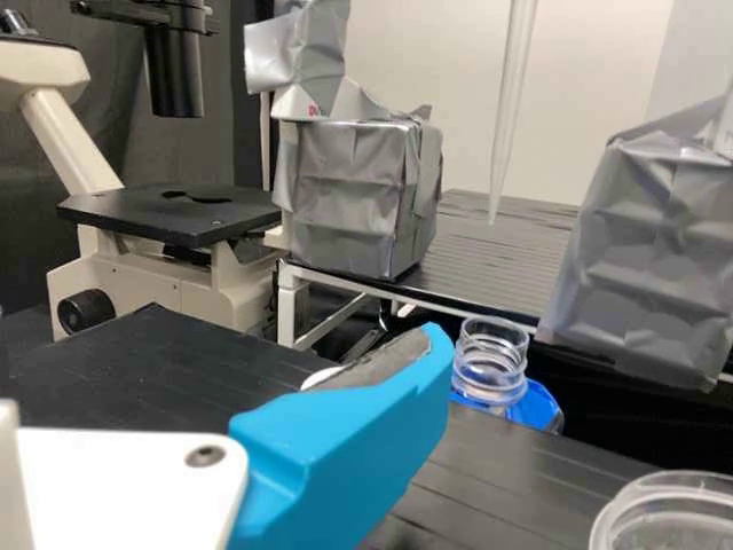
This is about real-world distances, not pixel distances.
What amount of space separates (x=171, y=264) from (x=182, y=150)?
731 mm

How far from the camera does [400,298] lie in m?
0.372

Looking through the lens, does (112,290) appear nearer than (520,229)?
Yes

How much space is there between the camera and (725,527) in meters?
0.169

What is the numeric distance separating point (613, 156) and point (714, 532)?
176mm

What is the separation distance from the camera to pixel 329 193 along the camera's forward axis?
368 mm

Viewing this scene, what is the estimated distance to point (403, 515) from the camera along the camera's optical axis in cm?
16.9

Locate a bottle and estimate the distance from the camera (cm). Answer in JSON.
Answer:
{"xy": [489, 369], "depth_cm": 24.3}

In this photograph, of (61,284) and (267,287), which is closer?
(267,287)

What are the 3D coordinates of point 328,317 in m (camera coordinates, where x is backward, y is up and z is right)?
(-0.505, -0.043, -0.038)

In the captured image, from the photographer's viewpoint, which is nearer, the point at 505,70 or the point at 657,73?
the point at 505,70

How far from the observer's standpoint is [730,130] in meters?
0.266

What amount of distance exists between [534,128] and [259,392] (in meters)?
0.893

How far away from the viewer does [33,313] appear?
25.80 inches

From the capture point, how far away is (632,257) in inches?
10.71

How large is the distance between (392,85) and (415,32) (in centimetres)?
11.2

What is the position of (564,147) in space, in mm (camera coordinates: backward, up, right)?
(-951, 243, 374)

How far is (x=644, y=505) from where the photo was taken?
0.544 feet
